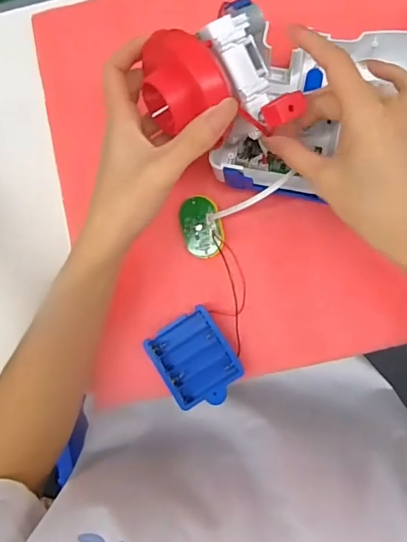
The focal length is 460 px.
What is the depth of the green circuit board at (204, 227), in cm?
40.4
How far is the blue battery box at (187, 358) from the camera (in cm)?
40.7
